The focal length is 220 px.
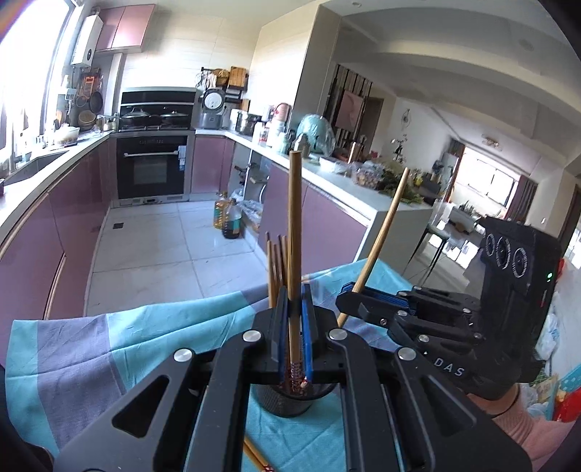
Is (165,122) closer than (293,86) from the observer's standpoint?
No

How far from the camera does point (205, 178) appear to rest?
7.246 feet

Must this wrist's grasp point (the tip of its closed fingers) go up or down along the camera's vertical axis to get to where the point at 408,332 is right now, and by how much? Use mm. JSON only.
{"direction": "down", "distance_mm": 25}

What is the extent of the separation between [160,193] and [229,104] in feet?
4.272

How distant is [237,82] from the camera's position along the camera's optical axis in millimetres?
2178

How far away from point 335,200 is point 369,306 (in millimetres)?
826

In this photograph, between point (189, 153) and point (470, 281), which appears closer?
point (189, 153)

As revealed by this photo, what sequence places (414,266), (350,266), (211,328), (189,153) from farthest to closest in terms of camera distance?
1. (414,266)
2. (189,153)
3. (350,266)
4. (211,328)

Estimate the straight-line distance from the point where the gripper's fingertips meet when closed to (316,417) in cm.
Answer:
23.1

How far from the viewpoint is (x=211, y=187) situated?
2304mm

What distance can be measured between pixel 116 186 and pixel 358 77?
153.15 inches

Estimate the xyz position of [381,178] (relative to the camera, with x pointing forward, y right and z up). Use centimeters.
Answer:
(102.9, 44.0, 28.3)

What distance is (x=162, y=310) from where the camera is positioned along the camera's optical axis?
302mm

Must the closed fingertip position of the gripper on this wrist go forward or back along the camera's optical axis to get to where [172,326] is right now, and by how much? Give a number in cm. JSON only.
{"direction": "forward", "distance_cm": 15.6}

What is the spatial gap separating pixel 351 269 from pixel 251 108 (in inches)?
92.34

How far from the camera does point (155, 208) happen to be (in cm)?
196.2

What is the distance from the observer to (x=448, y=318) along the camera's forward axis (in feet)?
0.462

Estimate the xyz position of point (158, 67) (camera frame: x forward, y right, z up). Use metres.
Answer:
(1.612, -1.487, 1.856)

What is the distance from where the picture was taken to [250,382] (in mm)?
66

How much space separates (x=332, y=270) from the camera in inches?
20.87

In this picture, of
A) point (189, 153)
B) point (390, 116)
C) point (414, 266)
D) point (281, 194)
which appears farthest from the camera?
point (390, 116)

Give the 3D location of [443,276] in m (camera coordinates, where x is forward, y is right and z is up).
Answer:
(2.693, 2.196, -0.605)

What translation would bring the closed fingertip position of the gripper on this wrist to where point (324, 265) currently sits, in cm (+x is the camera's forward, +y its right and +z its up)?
(91.7, 14.9, -10.8)

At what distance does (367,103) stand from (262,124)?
2.863 metres

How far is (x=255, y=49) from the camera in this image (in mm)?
2042

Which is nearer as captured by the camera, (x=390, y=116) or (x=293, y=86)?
(x=293, y=86)

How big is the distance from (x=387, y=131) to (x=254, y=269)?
4121mm
